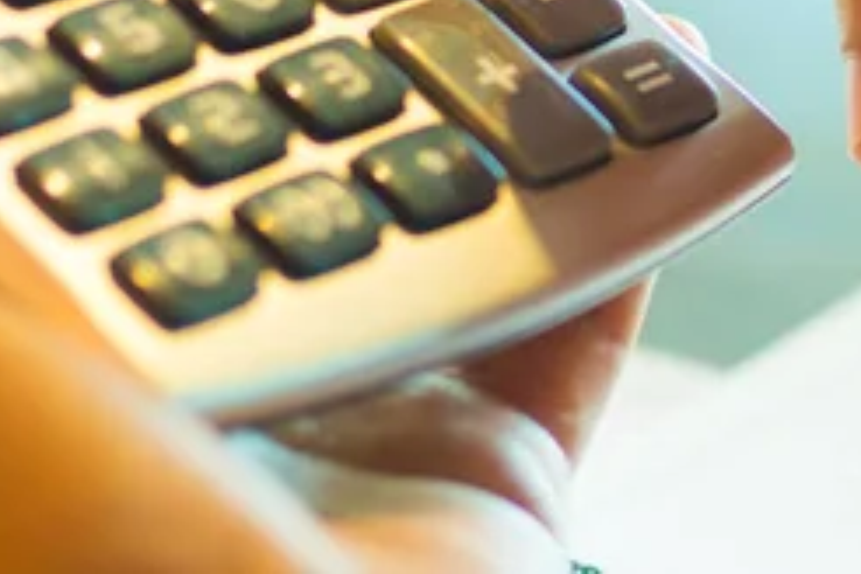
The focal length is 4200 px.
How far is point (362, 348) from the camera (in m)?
0.38
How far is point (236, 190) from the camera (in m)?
0.40
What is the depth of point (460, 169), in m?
0.40
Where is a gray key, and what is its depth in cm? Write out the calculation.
Pixel: (495, 89)
Edges: (400, 12), (596, 166)
Span in the image = √((596 - 400)² + (166 - 12)²) = 249 px
Real span ≈ 2.5 cm
Depth = focal length · real span / span in the image = 4200 · 2.5 / 249 = 42.2 cm
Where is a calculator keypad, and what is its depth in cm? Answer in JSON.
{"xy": [246, 26], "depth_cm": 41.4}
